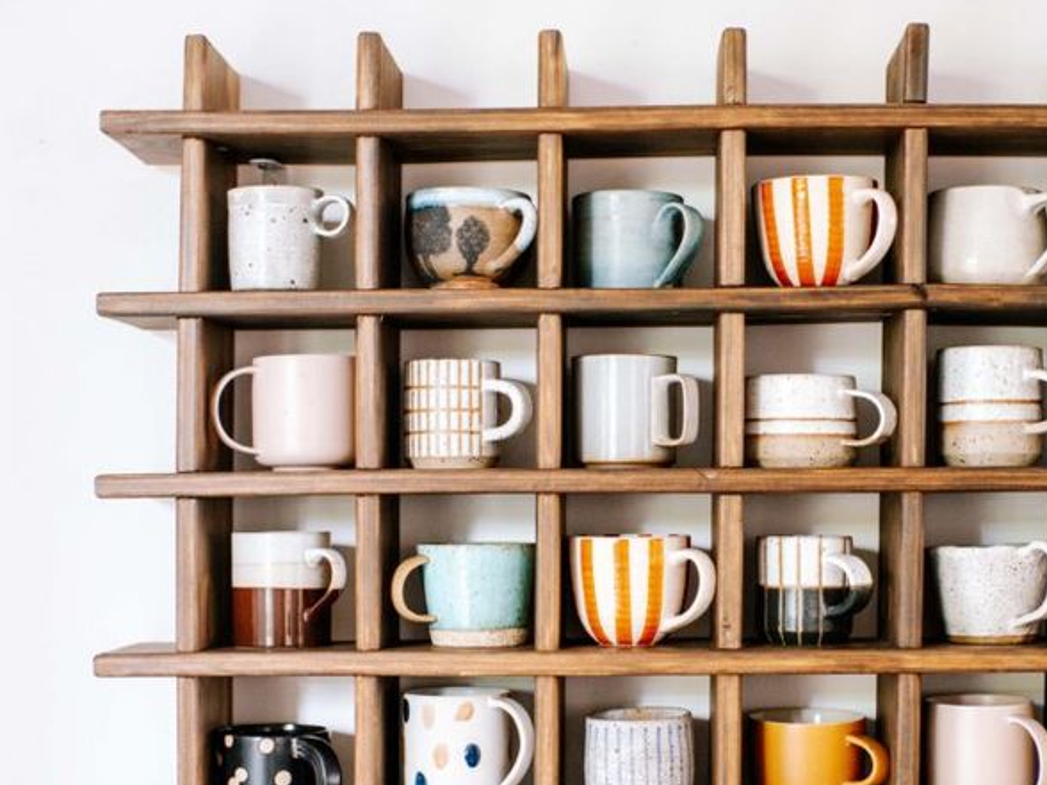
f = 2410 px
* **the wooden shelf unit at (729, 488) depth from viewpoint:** 2.00 metres
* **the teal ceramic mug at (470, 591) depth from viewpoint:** 2.02 metres
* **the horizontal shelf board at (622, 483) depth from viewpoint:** 2.01 metres
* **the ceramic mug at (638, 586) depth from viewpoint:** 2.00 metres
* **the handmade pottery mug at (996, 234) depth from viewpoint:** 2.03 metres
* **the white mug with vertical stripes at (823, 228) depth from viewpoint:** 2.01 metres
